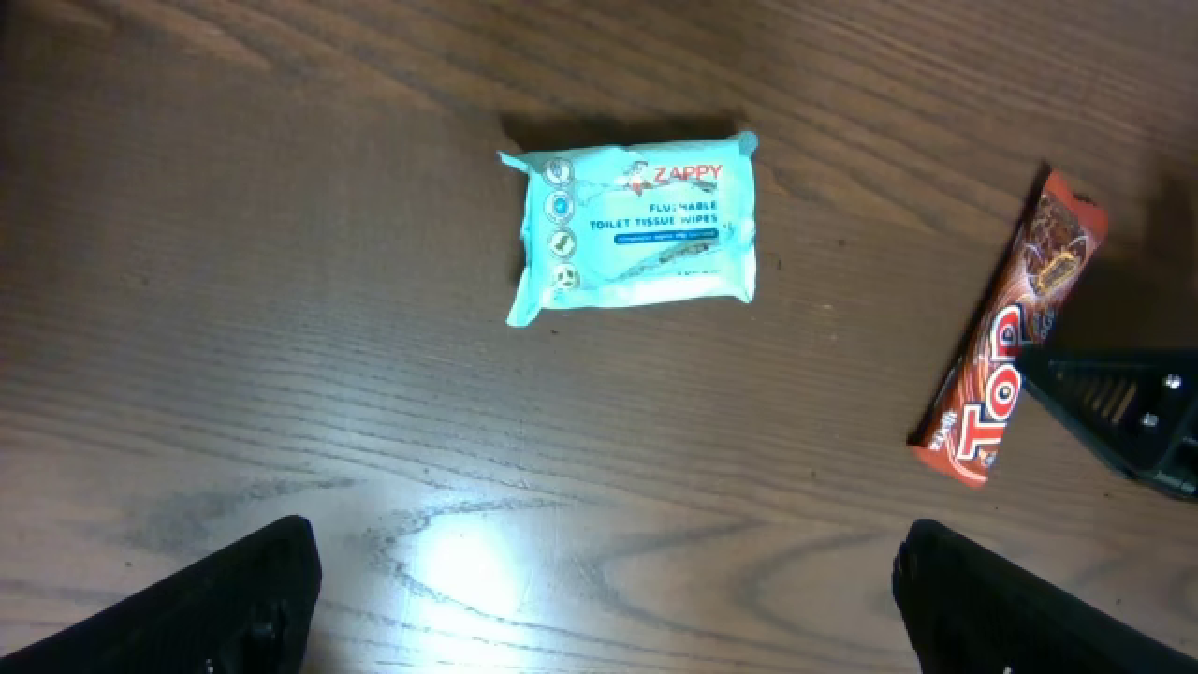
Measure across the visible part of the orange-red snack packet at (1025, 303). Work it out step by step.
True span: about 18.2 cm
Edge pixels: (943, 471), (1078, 197)
Span in the image = sqrt((1078 - 943)^2 + (471 - 197)^2) = 305 px
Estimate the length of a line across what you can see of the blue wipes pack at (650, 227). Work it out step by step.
True span: about 10.9 cm
Edge pixels: (523, 239), (754, 218)
Span in the image = sqrt((754 - 523)^2 + (239 - 218)^2) = 232 px
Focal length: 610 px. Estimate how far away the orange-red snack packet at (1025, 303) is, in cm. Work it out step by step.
Distance from the camera = focal length * true span / span in the image = 610 * 18.2 / 305 = 36.4 cm
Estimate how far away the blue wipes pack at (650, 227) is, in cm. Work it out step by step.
Distance from the camera = focal length * true span / span in the image = 610 * 10.9 / 232 = 28.7 cm
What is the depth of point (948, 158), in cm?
33.7
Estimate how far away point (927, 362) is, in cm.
35.7
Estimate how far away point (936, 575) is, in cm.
8.4
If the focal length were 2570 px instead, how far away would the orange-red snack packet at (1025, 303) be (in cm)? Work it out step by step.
Distance from the camera = focal length * true span / span in the image = 2570 * 18.2 / 305 = 153.4 cm
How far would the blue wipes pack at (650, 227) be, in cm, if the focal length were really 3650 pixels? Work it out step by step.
Distance from the camera = focal length * true span / span in the image = 3650 * 10.9 / 232 = 171.5 cm
